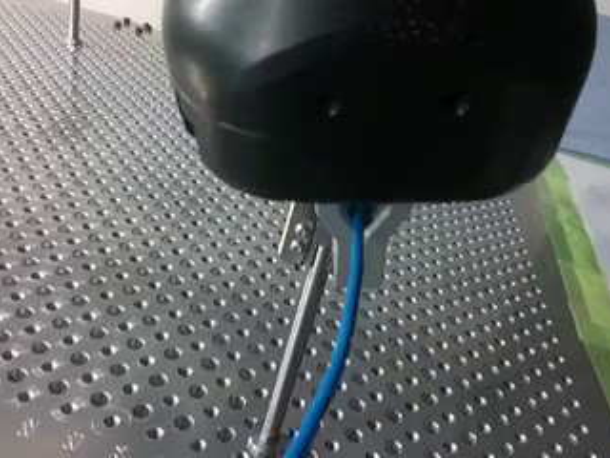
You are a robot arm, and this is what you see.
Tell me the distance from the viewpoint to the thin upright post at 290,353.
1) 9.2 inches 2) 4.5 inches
1)

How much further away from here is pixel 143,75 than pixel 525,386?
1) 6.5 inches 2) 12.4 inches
2)

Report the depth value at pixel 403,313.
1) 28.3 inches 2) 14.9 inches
2)

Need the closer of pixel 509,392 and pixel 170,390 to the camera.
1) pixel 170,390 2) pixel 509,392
1)

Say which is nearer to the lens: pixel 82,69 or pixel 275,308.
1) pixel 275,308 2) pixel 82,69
1)

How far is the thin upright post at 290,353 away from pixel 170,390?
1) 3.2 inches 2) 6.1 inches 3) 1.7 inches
1)

